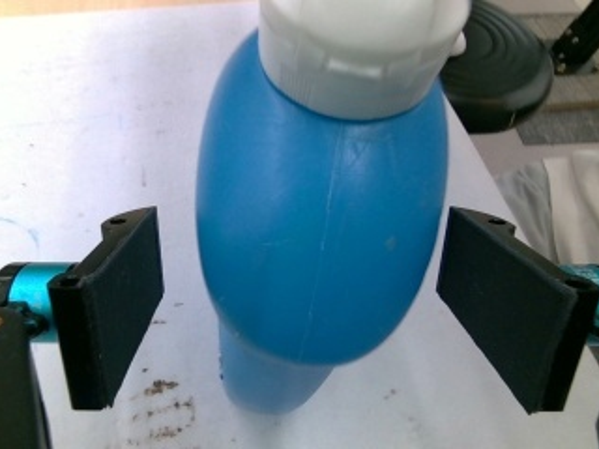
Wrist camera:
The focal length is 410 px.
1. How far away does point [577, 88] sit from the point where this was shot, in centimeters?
126.7 cm
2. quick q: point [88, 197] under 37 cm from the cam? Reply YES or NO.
YES
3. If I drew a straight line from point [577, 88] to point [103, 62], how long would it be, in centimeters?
139.4 cm
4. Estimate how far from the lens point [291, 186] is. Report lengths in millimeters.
94 mm
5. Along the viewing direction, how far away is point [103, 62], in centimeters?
30.6 cm
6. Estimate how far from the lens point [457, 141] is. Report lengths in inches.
12.3 in
